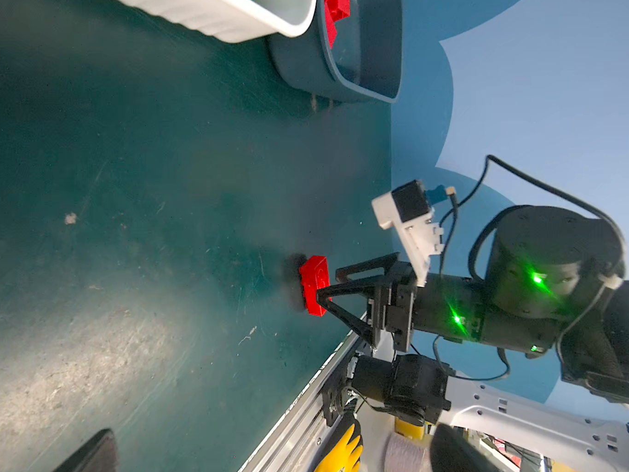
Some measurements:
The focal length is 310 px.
Q: Which one is closer to the lens, the spot at pixel (97, 57) or the spot at pixel (483, 154), in this image?
1. the spot at pixel (483, 154)
2. the spot at pixel (97, 57)
A: 2. the spot at pixel (97, 57)
Q: Which one is closer to the lens, the spot at pixel (346, 241) or the spot at pixel (423, 66), in this image?
1. the spot at pixel (346, 241)
2. the spot at pixel (423, 66)
A: 1. the spot at pixel (346, 241)
Q: What is the distance between the spot at pixel (346, 241) and the spot at pixel (423, 66), measured point to point?
1. 799 millimetres
2. 381 millimetres
A: 2. 381 millimetres
Q: need distance the spot at pixel (483, 154) to the spot at pixel (9, 468)
1. 384 millimetres
2. 103 millimetres
3. 199 millimetres
4. 739 millimetres
A: 4. 739 millimetres
